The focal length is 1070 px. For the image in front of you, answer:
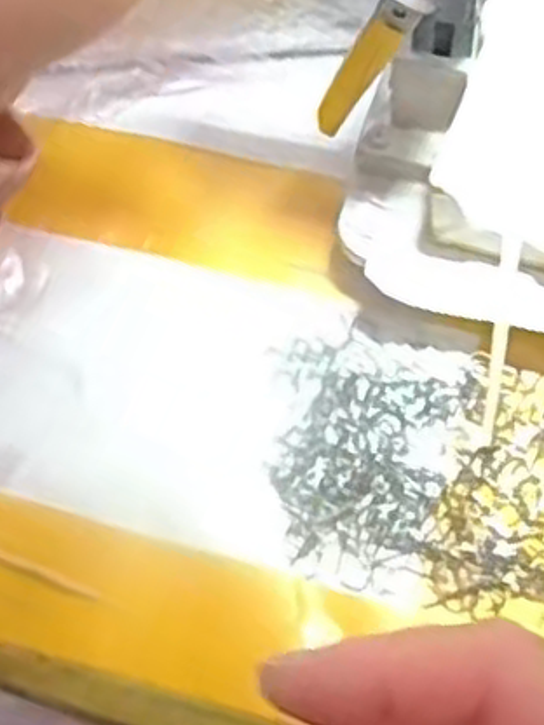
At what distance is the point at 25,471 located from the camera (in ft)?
1.129

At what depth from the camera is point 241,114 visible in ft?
1.356

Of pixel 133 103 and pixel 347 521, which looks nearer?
pixel 347 521

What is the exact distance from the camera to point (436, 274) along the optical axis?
33.7 cm

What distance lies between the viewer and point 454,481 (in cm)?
32.5

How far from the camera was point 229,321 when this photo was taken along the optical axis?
36.0 centimetres

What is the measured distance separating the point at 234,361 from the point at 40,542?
0.080 meters

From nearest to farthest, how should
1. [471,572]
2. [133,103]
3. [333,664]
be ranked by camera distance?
[333,664] < [471,572] < [133,103]

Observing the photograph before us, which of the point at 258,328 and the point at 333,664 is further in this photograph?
the point at 258,328

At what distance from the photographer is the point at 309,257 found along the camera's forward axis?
0.370m

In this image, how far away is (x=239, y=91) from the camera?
0.414 m

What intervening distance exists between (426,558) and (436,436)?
0.037 m

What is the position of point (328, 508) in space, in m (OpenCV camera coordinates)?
(0.017, 0.043, 0.325)

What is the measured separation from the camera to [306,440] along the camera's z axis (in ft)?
1.101

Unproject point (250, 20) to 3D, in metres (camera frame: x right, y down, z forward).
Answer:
(-0.008, -0.127, 0.390)

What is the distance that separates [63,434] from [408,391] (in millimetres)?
109

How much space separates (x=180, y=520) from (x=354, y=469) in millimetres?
54

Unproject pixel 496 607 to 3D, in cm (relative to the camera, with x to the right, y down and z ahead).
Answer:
(6.4, 6.9, 30.9)

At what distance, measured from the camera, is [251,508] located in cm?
32.8

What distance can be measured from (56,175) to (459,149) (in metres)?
0.160

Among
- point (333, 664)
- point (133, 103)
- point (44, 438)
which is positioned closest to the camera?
point (333, 664)

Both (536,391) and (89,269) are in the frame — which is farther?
(89,269)

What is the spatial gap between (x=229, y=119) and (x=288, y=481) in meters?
0.156
